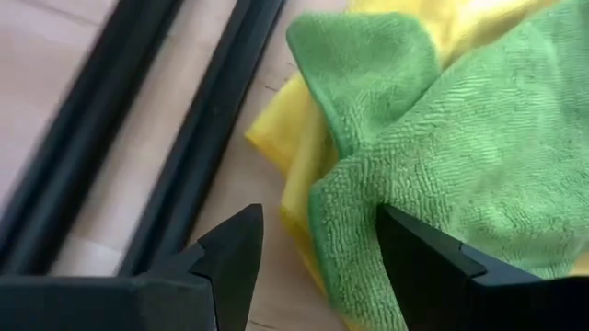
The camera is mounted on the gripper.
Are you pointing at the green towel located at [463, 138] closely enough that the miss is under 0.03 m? no
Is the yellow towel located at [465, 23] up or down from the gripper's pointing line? up
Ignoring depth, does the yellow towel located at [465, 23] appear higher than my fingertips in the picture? yes
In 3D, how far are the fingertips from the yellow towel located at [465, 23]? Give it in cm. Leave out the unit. 12.3
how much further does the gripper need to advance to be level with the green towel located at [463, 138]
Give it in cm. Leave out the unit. 1.5
